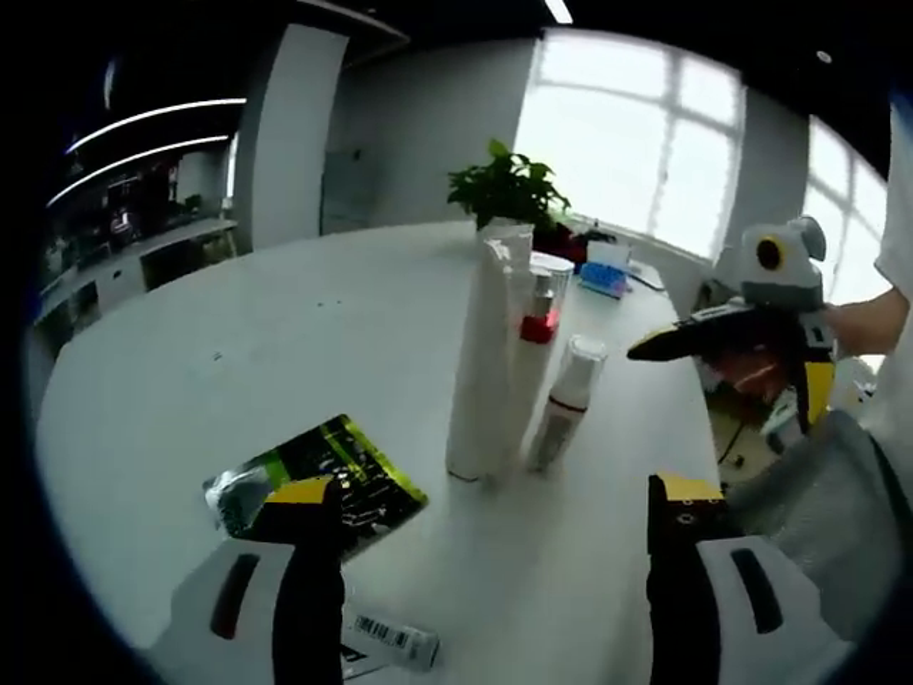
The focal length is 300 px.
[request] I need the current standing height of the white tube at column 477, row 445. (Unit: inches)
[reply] around 7.2 inches
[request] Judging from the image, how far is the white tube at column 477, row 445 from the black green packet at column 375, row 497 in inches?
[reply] around 3.7 inches
